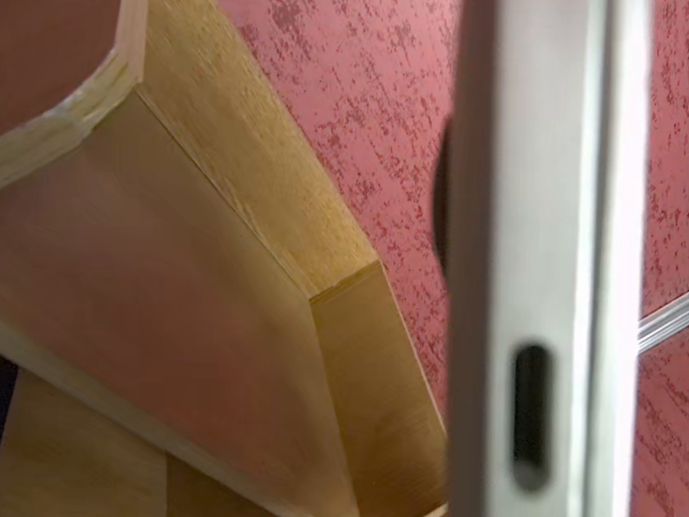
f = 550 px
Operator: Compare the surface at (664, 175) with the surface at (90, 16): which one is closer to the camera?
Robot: the surface at (90, 16)
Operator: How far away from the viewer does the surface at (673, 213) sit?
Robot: 72.3 centimeters
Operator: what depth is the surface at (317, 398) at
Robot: 45.7 centimeters
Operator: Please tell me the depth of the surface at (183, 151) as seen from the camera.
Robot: 47.3 centimeters
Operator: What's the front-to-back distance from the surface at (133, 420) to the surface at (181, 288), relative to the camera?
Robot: 8.9 centimeters
